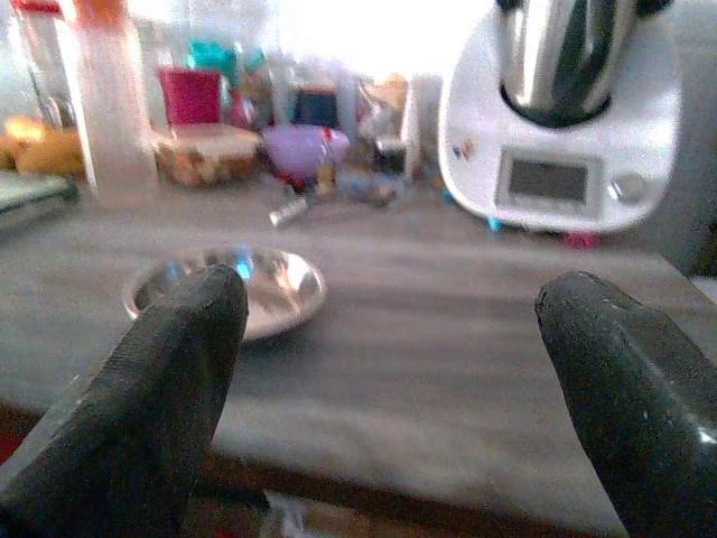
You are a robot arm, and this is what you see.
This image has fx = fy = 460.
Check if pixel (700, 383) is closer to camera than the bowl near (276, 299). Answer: yep
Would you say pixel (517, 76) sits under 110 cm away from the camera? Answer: yep
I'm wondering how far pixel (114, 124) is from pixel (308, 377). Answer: 41.3 cm
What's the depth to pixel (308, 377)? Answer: 28.3 cm
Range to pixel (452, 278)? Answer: 42.6 cm
